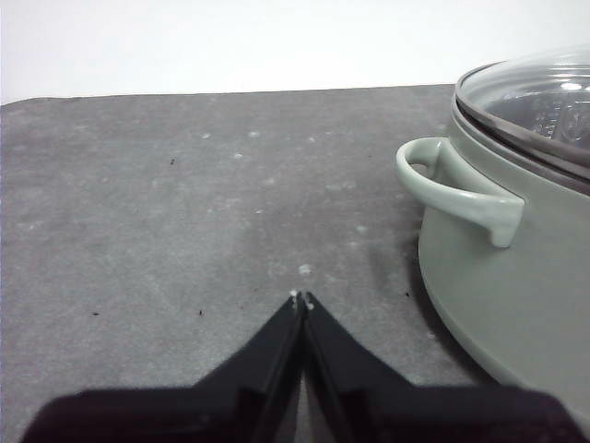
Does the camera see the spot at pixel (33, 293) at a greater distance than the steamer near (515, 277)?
Yes.
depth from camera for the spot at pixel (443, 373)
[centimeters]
About 24.6 cm.
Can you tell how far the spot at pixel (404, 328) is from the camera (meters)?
About 0.275 m.
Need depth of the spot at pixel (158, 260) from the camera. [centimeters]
About 33.6 cm.
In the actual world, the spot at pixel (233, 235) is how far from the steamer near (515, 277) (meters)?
About 0.233 m.
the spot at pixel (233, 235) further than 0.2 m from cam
Yes.
